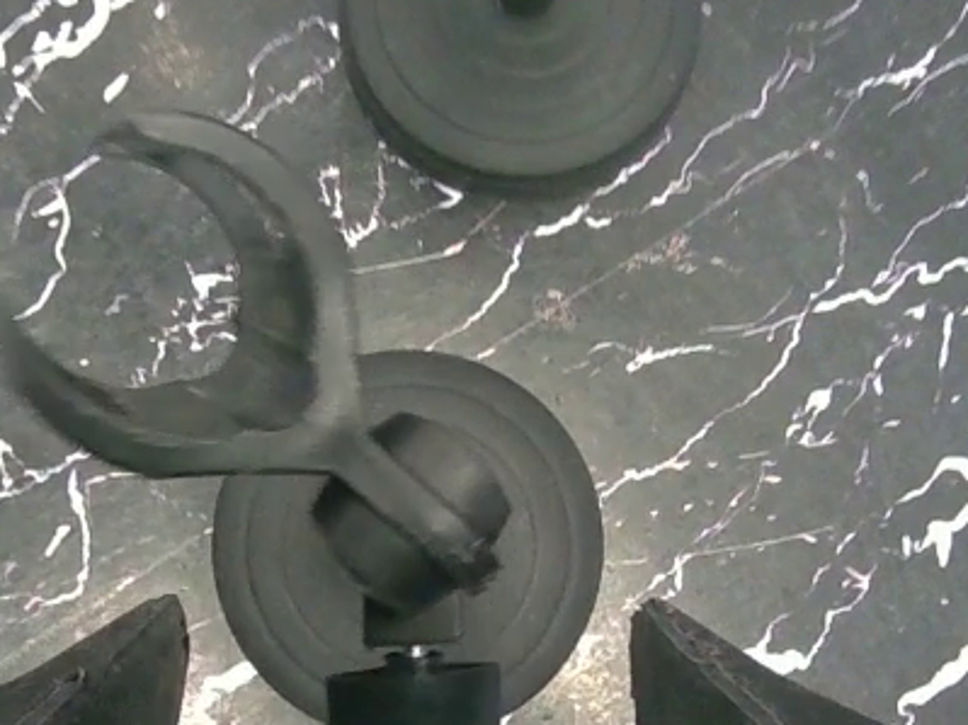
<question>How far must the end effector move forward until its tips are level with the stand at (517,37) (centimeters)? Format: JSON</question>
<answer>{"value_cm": 20.0}</answer>
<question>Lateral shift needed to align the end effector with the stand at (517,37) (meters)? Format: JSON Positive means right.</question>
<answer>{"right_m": 0.032}</answer>
